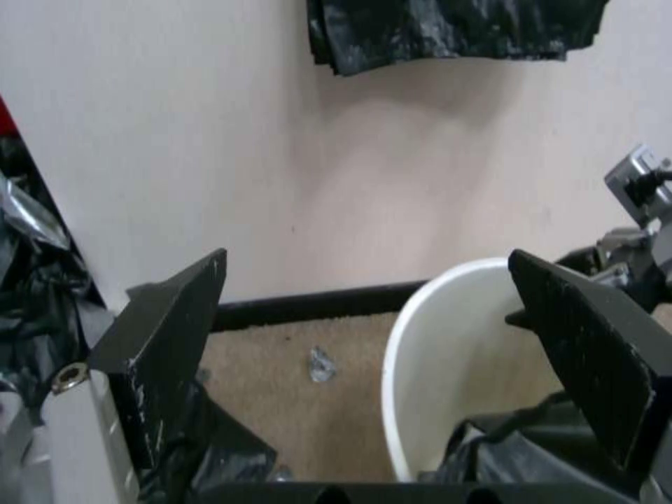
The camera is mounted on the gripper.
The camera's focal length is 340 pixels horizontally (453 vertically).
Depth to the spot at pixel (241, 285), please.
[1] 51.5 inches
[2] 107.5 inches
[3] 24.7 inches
3
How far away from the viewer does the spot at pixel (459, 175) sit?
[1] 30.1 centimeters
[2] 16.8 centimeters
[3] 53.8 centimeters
3
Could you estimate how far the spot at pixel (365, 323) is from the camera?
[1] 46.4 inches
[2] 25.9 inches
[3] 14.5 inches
2
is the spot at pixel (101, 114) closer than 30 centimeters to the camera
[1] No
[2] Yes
1
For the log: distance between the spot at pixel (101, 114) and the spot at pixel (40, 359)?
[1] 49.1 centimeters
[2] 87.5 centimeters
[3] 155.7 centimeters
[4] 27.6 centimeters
4
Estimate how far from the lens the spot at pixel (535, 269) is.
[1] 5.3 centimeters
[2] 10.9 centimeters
2
